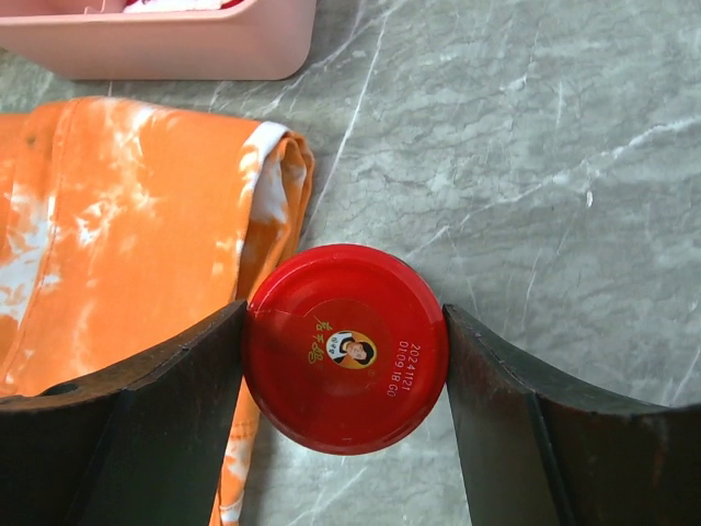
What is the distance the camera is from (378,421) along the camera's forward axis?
0.127m

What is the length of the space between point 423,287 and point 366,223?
152 mm

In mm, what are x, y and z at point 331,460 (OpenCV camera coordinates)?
(-17, 123, 266)

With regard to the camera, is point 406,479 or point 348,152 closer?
point 406,479

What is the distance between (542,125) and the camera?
262mm

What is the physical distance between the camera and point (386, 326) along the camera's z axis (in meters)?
0.128

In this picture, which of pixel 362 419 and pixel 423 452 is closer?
pixel 362 419

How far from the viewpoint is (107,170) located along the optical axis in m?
0.282

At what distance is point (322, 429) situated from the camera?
130 millimetres

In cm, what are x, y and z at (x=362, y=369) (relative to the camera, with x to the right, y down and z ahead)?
(0.1, 3.2, 12.9)

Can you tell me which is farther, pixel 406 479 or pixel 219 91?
pixel 219 91

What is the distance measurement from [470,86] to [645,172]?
0.116 m

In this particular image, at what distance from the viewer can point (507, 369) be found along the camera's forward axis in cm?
8.7

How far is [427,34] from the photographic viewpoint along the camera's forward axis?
0.284 meters

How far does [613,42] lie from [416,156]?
0.136m

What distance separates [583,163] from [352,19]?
0.181 meters

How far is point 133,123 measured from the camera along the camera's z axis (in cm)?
27.2
